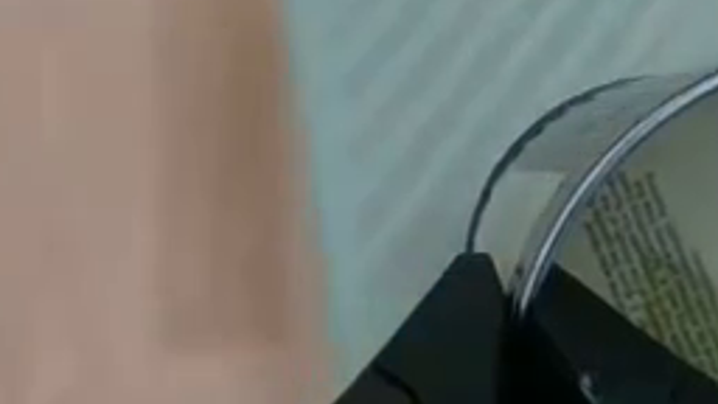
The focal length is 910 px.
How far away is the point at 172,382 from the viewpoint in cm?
34.9

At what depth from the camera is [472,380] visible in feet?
0.240

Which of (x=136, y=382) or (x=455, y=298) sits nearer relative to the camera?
(x=455, y=298)

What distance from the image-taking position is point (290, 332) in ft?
1.182

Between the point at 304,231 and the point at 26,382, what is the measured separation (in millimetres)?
116

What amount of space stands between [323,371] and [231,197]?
78 mm

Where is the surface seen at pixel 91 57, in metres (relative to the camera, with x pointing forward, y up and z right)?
(0.372, 0.059, -0.109)

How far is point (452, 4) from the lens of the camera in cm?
24.4

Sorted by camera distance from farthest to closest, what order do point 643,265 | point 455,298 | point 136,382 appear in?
point 136,382, point 643,265, point 455,298

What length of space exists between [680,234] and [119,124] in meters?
0.283

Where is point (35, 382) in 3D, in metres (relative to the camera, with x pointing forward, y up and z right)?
(0.341, -0.065, -0.117)

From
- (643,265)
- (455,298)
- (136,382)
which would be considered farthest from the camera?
(136,382)

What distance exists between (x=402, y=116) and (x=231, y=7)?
179 millimetres

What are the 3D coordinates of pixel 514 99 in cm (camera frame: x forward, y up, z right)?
(24.0, 2.7, 4.2)

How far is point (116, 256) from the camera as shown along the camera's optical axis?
0.356 m

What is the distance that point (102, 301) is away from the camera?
13.81 inches

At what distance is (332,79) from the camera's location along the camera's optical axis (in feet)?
0.761

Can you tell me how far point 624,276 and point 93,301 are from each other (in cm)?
26.6

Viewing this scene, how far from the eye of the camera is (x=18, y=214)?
35.3 centimetres

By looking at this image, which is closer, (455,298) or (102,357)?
(455,298)

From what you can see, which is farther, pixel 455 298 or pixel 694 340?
pixel 694 340

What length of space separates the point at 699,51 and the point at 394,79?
90mm

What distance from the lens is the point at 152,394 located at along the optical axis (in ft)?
1.136
